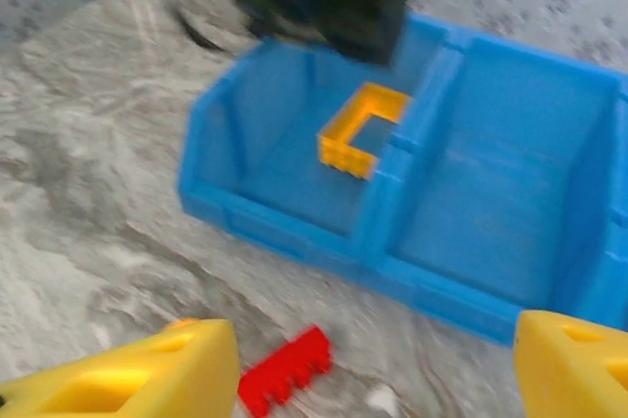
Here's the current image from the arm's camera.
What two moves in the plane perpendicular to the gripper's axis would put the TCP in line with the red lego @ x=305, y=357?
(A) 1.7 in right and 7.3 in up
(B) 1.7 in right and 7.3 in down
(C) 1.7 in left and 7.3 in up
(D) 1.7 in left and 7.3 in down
(D) 1.7 in left and 7.3 in down
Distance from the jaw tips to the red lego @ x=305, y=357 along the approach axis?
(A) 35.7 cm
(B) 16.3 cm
(B) 16.3 cm
